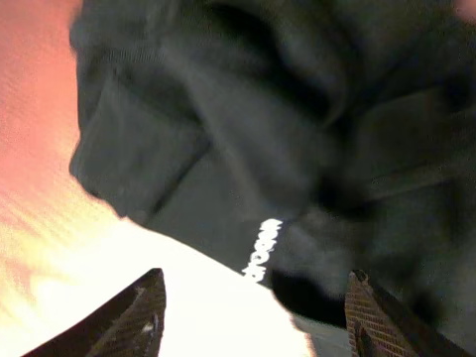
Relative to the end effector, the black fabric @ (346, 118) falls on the right.
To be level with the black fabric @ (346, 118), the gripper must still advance 7.7 cm.
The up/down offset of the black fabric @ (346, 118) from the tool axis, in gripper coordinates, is 3.4 cm up.
